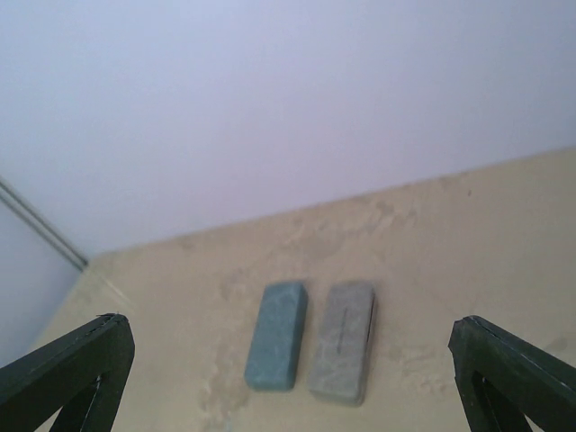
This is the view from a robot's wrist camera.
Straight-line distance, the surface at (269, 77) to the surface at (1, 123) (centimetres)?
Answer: about 54.9 centimetres
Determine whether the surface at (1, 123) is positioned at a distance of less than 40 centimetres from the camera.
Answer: no
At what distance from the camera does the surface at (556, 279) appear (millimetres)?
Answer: about 448 millimetres
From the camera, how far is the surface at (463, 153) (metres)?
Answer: about 0.639 metres
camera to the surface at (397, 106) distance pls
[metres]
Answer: about 0.591 metres
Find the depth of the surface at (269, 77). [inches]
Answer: about 22.8 inches
